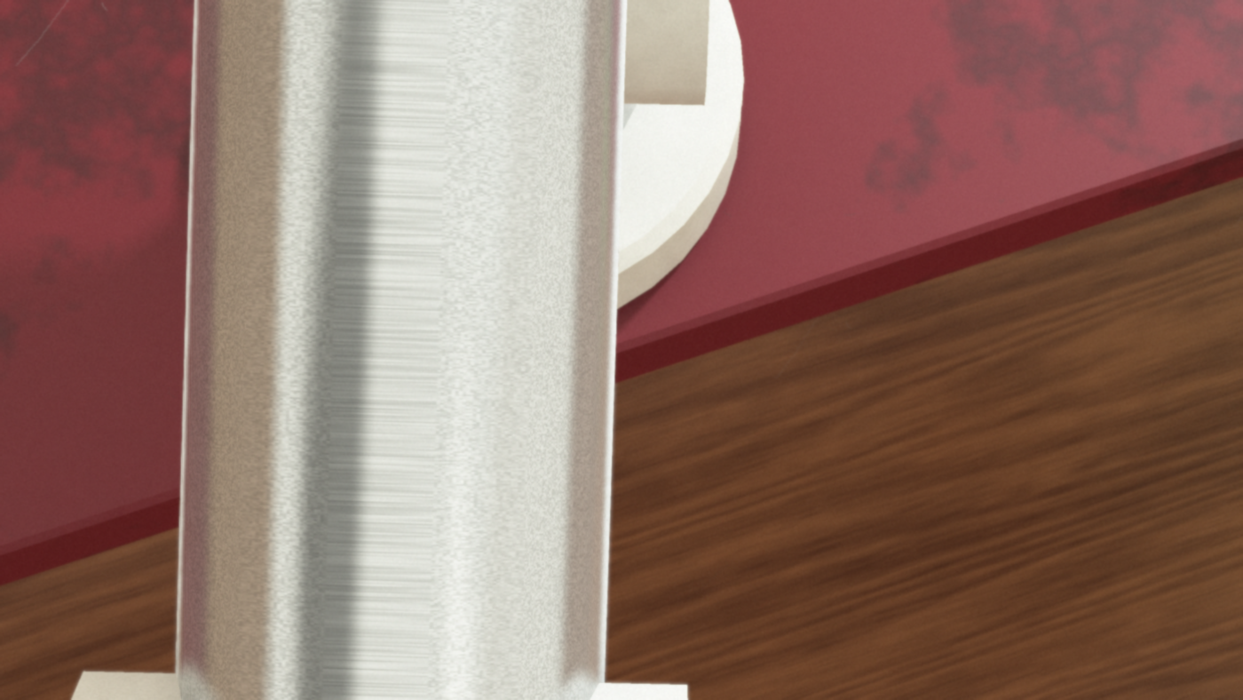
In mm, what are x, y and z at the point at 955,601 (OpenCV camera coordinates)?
(182, 137, 1707)

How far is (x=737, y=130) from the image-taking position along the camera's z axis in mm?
866

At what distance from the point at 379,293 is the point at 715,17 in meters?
0.348

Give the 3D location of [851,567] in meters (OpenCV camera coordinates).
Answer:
(0.126, 0.119, 1.713)

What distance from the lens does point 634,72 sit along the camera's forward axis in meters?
0.742

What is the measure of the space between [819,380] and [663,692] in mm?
1183

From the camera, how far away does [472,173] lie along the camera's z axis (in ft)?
1.769

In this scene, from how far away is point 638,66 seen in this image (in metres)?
0.740

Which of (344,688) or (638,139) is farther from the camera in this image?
(638,139)

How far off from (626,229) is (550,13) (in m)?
0.304

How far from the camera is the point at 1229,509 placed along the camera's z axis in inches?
67.85

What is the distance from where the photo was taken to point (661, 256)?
86.0 cm

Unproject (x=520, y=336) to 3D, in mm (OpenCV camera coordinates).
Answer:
(-18, -2, 544)

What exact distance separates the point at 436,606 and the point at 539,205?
0.235ft

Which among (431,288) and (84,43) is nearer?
(431,288)

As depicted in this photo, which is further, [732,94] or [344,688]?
[732,94]

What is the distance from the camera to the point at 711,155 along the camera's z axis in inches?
33.69

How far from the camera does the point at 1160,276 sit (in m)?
1.769

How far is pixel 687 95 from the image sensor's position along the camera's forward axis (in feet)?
2.483

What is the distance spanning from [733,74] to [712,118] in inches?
0.60

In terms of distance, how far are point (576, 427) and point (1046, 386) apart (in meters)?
1.216
